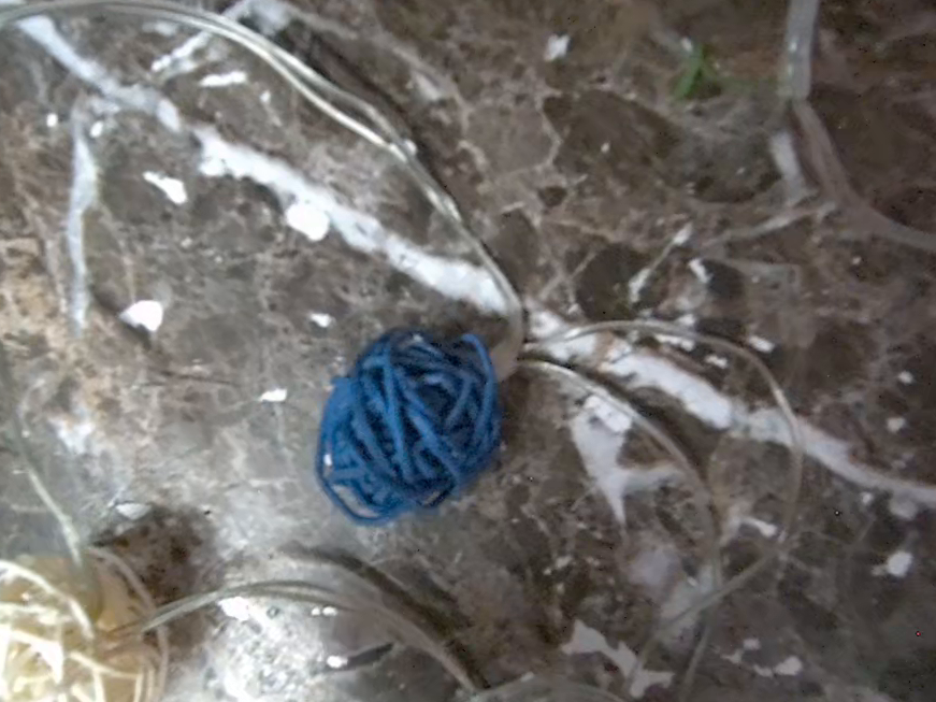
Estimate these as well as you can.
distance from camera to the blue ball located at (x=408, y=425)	4.3 in
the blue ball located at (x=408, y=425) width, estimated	1.1 in
